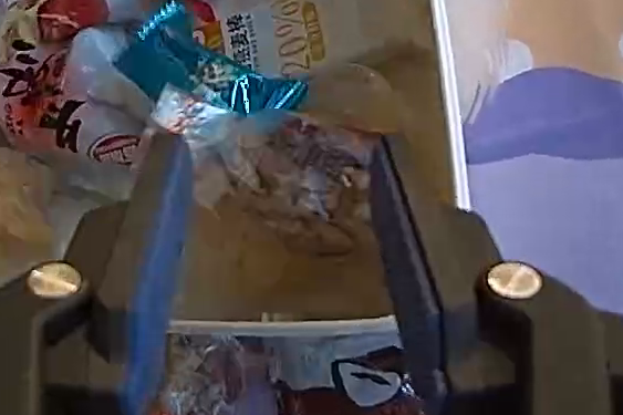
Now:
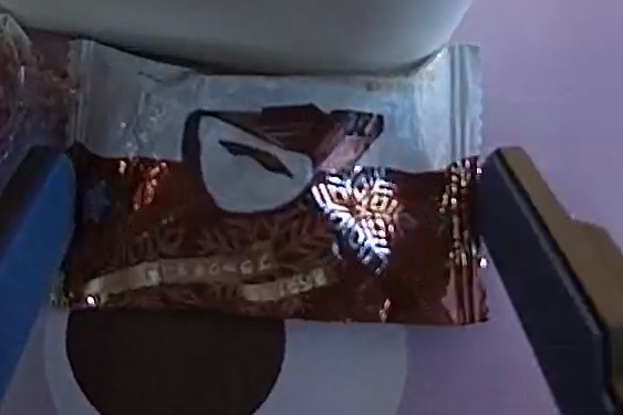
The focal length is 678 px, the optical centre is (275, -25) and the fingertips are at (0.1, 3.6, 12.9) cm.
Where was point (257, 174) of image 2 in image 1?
[373, 386]
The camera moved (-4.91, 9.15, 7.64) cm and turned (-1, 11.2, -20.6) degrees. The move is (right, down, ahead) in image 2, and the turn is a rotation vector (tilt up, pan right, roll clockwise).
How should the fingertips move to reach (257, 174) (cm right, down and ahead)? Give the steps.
Same point in image 1: (373, 386)
Lens distortion: too large to triangulate
Depth ≈ 11.1 cm
Right of the camera = (x - centre x) × depth / focal length = (257 - 275) × 11.1 / 678 = -0.3 cm
Down from the camera = (y - centre y) × depth / focal length = (174 - (-25)) × 11.1 / 678 = 3.3 cm
From the fingertips = (right, down, depth) - fingertips = (-0.3, 3.3, 11.1) - (0.1, 3.6, 12.9) = (-0.4, -0.3, -1.8) cm
Between the fingers? yes
